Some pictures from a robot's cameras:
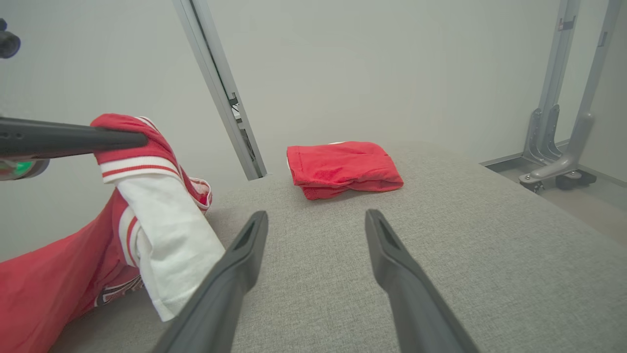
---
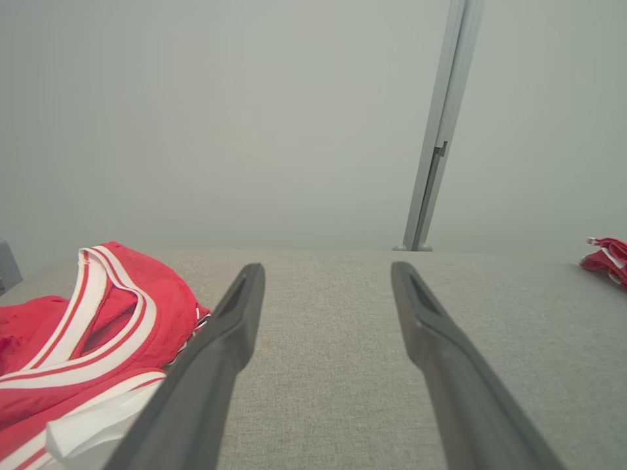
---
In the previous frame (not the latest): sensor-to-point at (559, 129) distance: 32.4 inches.
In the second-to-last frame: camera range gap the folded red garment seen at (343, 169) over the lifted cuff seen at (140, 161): 6.1 inches.
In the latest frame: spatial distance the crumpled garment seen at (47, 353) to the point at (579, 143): 40.5 inches.
